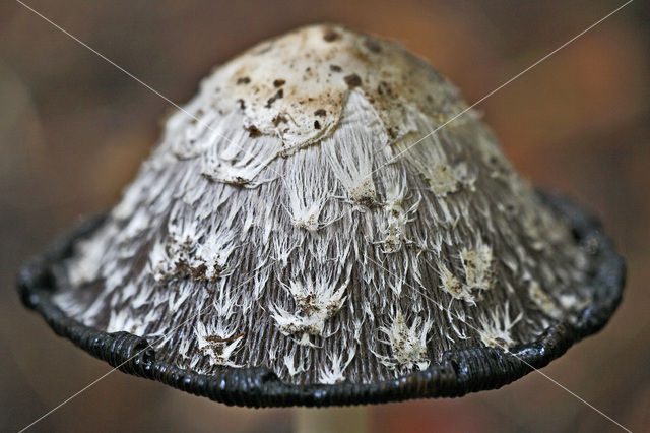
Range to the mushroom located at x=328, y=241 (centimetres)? Close to 8 cm.
